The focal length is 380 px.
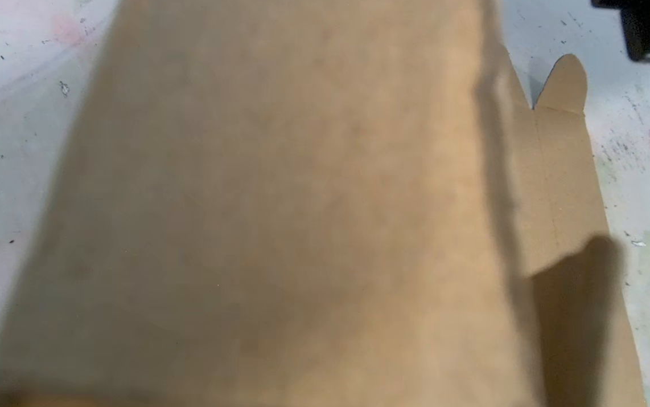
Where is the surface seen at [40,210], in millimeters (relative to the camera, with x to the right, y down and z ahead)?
(-122, 3, 156)

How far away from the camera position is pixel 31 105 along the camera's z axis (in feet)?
0.570

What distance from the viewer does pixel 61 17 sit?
0.650 ft

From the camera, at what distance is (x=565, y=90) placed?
299 mm

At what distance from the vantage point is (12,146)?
163 millimetres

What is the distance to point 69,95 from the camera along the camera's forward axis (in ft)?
0.597

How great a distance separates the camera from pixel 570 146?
28.3cm

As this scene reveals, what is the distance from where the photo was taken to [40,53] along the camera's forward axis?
186mm

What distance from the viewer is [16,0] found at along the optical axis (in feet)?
0.636

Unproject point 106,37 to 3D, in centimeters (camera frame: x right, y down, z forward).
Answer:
(-11.6, -8.1, 20.2)

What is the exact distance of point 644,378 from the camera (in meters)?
0.222
